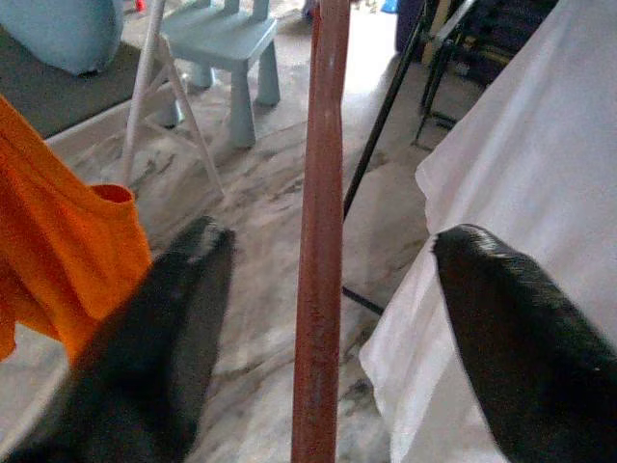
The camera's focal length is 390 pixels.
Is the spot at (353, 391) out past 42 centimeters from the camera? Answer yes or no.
yes

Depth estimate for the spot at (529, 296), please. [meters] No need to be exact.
0.07

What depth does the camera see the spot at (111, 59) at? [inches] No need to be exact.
26

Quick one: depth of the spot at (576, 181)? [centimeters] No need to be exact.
24

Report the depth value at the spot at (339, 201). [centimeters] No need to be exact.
9

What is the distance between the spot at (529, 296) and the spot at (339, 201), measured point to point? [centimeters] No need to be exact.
4

